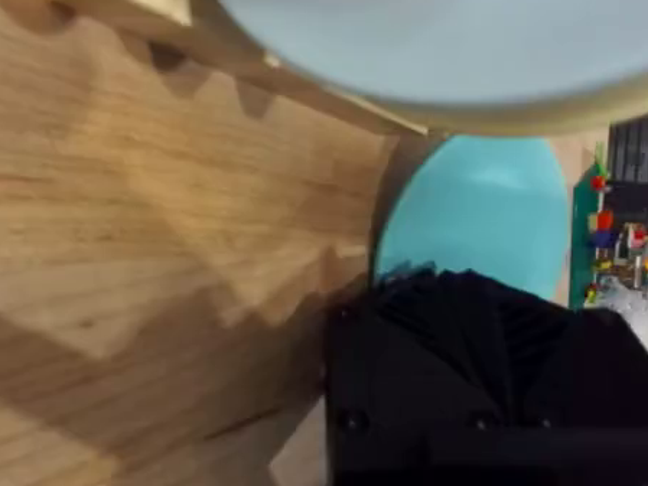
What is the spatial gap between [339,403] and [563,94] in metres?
0.083

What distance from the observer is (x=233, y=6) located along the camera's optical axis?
0.290ft

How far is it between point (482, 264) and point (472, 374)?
7.8 centimetres

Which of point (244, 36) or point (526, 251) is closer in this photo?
point (244, 36)

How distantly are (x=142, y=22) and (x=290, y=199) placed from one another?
2.53 inches

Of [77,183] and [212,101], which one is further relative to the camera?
[212,101]

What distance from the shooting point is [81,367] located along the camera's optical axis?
0.099 metres

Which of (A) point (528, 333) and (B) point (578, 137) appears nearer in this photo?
(A) point (528, 333)

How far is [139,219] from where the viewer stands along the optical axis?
0.108 m

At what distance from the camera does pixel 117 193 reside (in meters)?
0.103

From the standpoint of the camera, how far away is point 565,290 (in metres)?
0.536

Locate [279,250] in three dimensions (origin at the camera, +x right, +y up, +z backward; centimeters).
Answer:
(-1.3, -0.2, -14.7)

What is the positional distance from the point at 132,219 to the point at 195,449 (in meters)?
0.058

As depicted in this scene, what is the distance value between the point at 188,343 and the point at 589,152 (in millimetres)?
596

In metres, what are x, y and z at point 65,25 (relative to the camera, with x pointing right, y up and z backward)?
(-0.046, 0.038, -0.092)

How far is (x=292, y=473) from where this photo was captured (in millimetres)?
161

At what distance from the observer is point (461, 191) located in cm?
19.9

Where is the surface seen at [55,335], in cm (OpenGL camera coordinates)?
(-4.9, -1.7, -9.5)

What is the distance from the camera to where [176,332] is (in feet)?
0.389

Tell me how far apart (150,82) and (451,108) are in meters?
0.063

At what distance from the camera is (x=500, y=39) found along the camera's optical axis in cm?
7.2

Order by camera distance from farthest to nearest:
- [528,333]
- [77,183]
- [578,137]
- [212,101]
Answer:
[578,137]
[528,333]
[212,101]
[77,183]

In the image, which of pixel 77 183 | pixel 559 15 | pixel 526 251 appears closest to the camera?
pixel 559 15
